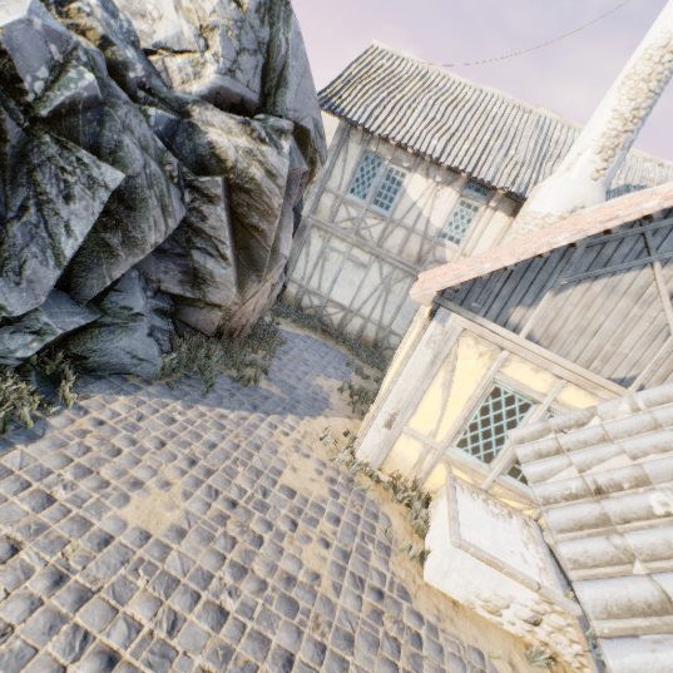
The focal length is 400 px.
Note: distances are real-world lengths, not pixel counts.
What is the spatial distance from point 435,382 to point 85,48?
275 inches

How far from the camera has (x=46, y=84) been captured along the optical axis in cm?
511

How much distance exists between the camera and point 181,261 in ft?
24.1

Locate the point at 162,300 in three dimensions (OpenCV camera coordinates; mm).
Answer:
(-3196, -655, 7250)

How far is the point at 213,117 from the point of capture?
7205 mm

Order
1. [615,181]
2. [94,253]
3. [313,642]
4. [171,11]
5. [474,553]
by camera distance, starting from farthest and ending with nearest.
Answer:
[615,181] → [171,11] → [94,253] → [474,553] → [313,642]

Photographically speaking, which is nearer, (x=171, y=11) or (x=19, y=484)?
(x=19, y=484)

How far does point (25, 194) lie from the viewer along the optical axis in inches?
195

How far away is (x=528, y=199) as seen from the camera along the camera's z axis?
10569 millimetres

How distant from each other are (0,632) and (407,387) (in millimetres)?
5198

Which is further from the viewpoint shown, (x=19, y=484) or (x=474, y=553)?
(x=474, y=553)

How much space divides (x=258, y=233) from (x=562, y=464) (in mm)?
7446

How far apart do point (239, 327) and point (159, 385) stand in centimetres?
292

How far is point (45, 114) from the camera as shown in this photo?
199 inches

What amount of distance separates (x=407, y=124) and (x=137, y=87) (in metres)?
7.59

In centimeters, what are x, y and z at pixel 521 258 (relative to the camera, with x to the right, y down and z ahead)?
(236, -98, 524)

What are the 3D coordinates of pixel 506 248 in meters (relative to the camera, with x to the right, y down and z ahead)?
(3.16, -1.62, 7.64)

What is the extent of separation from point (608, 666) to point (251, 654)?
11.2 feet

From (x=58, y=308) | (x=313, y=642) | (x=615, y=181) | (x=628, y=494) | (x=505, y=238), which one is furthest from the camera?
(x=615, y=181)

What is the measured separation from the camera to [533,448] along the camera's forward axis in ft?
6.28

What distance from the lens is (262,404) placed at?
23.6 feet

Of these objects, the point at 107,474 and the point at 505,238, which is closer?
the point at 107,474

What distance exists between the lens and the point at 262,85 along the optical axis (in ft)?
26.2
